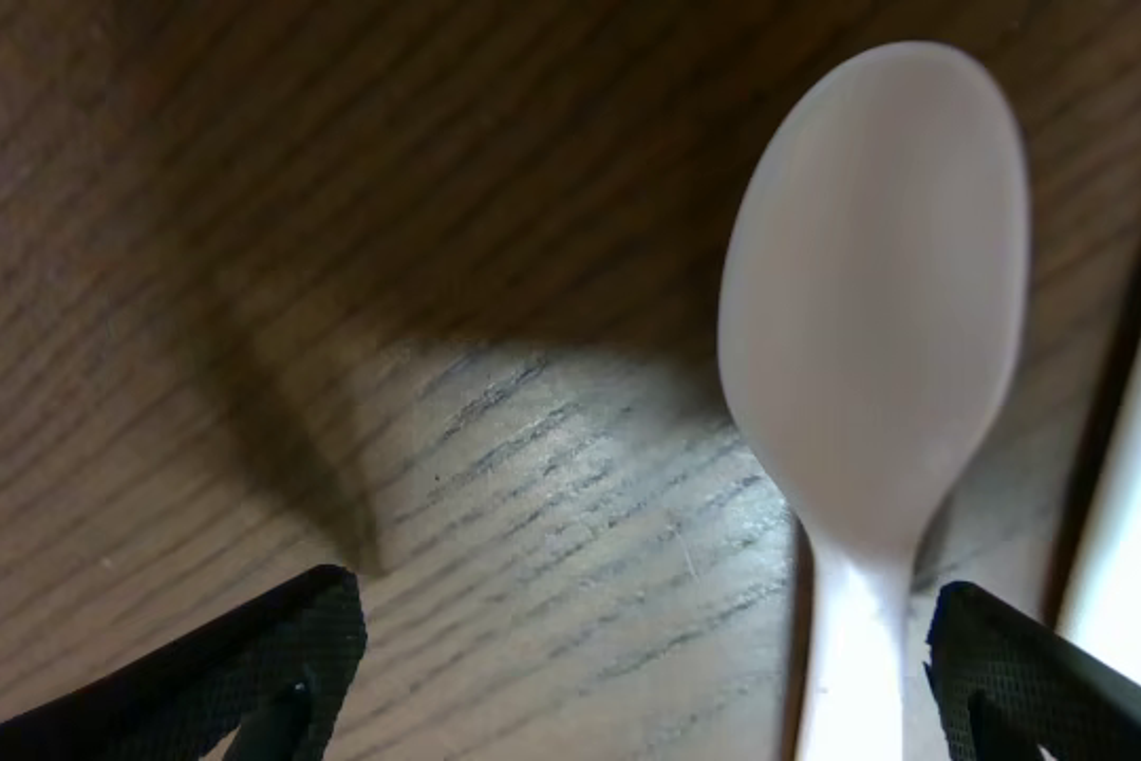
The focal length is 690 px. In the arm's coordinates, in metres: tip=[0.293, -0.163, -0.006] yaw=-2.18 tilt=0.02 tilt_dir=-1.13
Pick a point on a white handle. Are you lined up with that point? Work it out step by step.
White handle: at (850, 709)
Spot straight below the gripper: (638, 594)
Error right in the picture ≈ 0.034 m
Error up in the picture ≈ -0.023 m
Picture right, in the arm's axes = (cos(yaw), sin(yaw)) = (cos(-2.18), sin(-2.18)) = (-0.572, -0.820)
Picture up, in the arm's axes = (-sin(yaw), cos(yaw)) = (0.820, -0.572)
Move = error right × picture right + error up × picture up = 0.034 × (-0.572, -0.820) + (-0.023) × (0.820, -0.572) = (-0.038, -0.015) m
New position = tip + move = (0.293, -0.163) + (-0.038, -0.015) = (0.255, -0.178) m
Length of the move = √((-0.038)² + (-0.015)²) = 0.041 m
Lined up (within 0.02 m)? 0.041 ≥ 0.02, so no
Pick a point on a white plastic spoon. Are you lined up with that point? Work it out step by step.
White plastic spoon: at (873, 284)
Spot straight below the gripper: (638, 594)
Error right in the picture ≈ 0.026 m
Error up in the picture ≈ 0.049 m
Picture right, in the arm's axes = (cos(yaw), sin(yaw)) = (cos(-2.18), sin(-2.18)) = (-0.572, -0.820)
Picture up, in the arm's axes = (-sin(yaw), cos(yaw)) = (0.820, -0.572)
Move = error right × picture right + error up × picture up = 0.026 × (-0.572, -0.820) + 0.049 × (0.820, -0.572) = (0.025, -0.049) m
New position = tip + move = (0.293, -0.163) + (0.025, -0.049) = (0.318, -0.212) m
Length of the move = √(0.025² + (-0.049)²) = 0.055 m
Lined up (within 0.02 m)? 0.055 ≥ 0.02, so no
